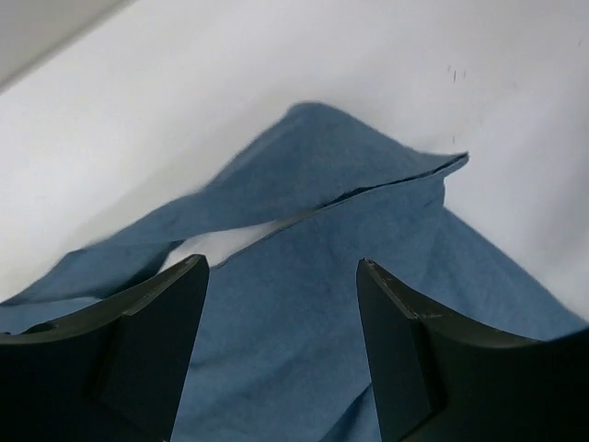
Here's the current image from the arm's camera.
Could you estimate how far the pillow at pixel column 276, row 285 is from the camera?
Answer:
I'd say 0.319 m.
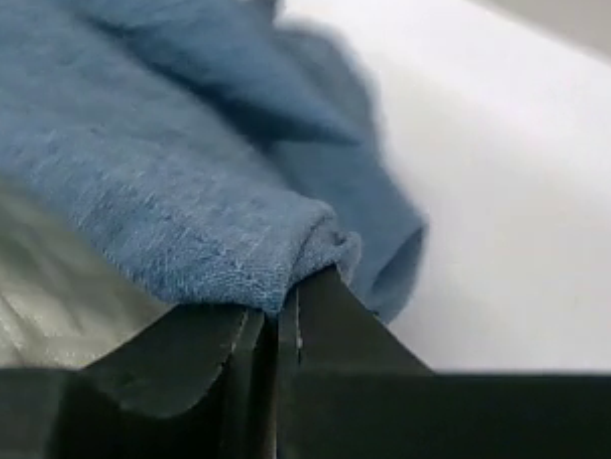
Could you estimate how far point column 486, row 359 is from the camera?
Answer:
I'd say 0.543 m.
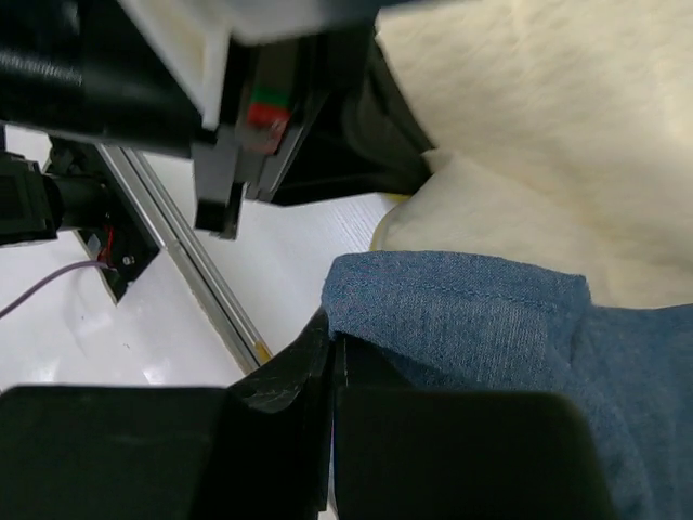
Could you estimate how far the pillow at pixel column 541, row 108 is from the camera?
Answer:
I'd say 0.224 m.
